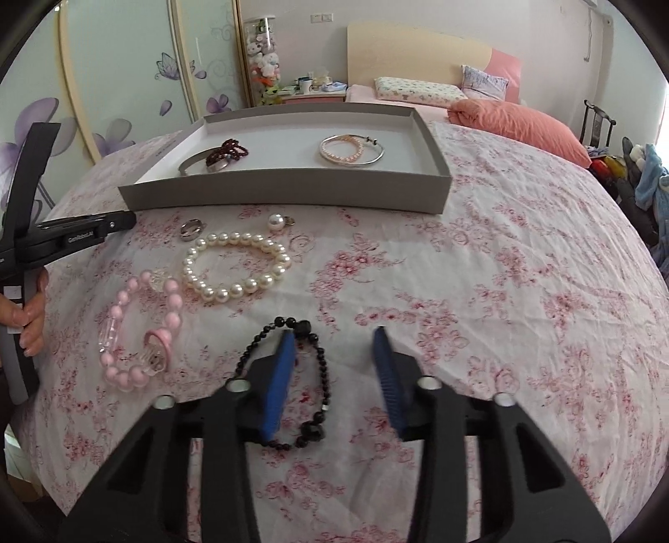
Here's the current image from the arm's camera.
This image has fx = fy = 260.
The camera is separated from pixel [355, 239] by 0.18 m.
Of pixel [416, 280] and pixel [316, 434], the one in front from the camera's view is pixel [316, 434].
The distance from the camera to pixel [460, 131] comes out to 0.33 m.
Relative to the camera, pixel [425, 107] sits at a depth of 1.32 m.
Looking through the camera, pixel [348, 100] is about 1.48 m away.
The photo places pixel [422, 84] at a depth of 1.45 m.
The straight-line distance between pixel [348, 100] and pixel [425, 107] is 0.51 m.
